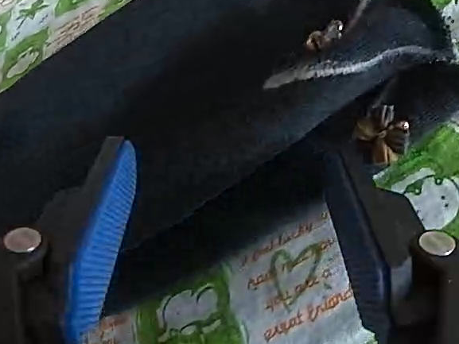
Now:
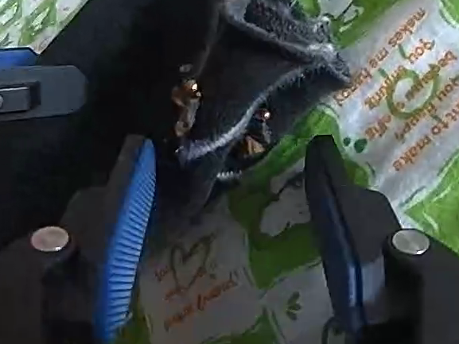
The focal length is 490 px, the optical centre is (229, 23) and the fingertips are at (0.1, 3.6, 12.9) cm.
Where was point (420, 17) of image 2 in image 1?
out of view
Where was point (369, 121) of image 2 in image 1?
out of view
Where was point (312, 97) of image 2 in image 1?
[449, 114]
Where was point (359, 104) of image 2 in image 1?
out of view
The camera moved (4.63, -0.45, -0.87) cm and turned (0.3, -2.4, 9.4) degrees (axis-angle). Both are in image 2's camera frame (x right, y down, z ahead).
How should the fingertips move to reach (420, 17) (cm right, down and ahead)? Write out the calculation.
Match in image 1: out of view, so can't triangulate
Estimated depth: about 12.3 cm
Right of the camera: about 5.1 cm
Down from the camera: about -0.2 cm
Offset = (right, down, depth) - fingertips = (5.1, -0.2, 12.3) - (0.1, 3.6, 12.9) = (5.0, -3.8, -0.6) cm
Between the fingers? no
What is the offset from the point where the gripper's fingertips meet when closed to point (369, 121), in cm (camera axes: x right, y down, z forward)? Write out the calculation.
Match in image 1: out of view, so can't triangulate
Estimated depth: about 12.0 cm
Right of the camera: about 3.6 cm
Down from the camera: about 2.5 cm
Offset = (right, down, depth) - fingertips = (3.6, 2.5, 12.0) - (0.1, 3.6, 12.9) = (3.5, -1.1, -0.9) cm
Between the fingers? maybe
